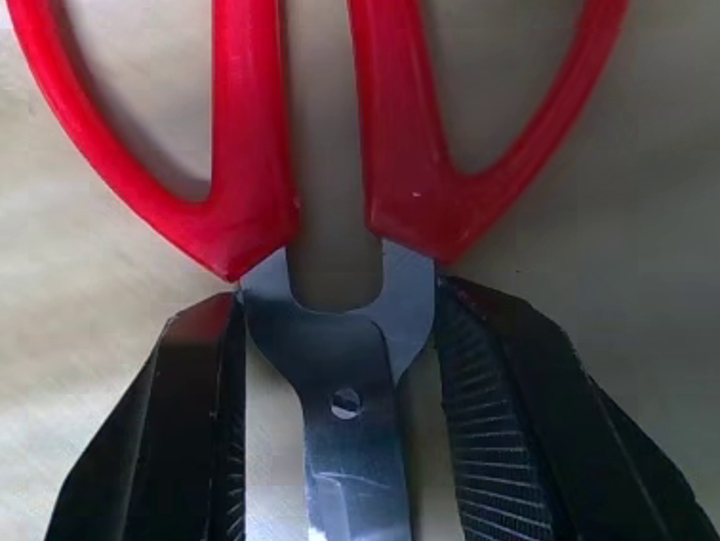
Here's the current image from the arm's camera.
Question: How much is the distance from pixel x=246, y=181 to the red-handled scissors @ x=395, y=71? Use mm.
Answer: Just about 27 mm.

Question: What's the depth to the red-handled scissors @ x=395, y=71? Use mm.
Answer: It's 107 mm away.

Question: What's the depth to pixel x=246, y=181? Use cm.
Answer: Roughly 10.3 cm.

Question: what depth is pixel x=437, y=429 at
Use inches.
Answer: Around 4.2 in.

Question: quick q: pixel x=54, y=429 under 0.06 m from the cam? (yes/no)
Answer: no

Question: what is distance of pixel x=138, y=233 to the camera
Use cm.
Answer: I'd say 10.8 cm.

